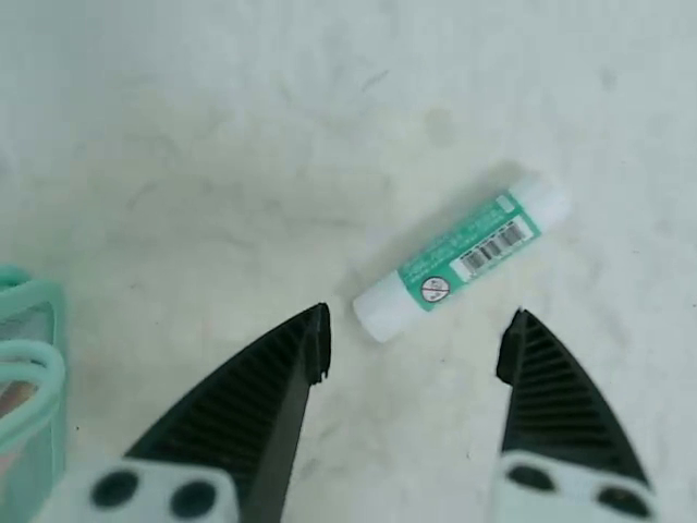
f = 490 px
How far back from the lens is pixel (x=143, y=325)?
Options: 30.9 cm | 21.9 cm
21.9 cm
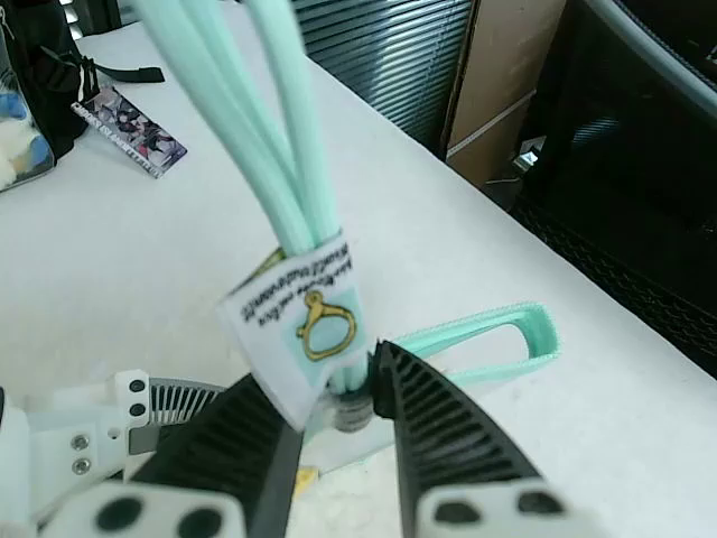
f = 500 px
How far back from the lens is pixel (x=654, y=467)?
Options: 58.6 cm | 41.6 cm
41.6 cm
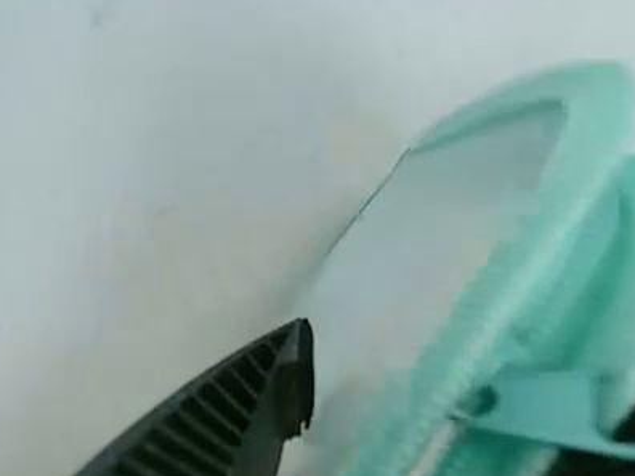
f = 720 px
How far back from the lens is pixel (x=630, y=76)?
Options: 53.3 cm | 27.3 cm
27.3 cm
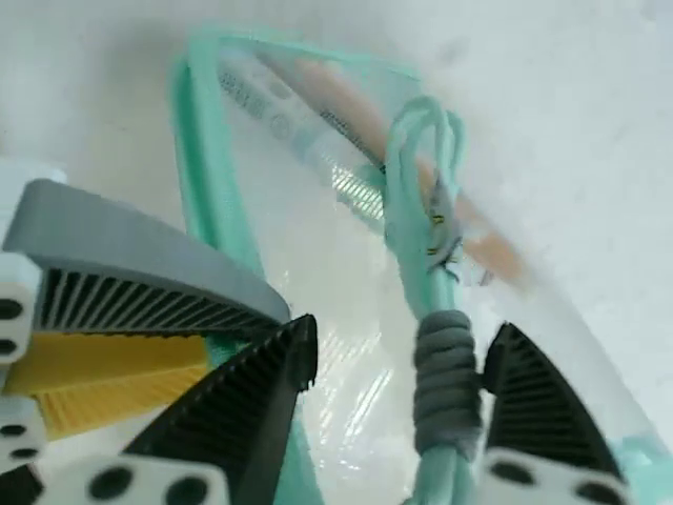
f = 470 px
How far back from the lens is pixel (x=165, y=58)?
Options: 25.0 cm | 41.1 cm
25.0 cm
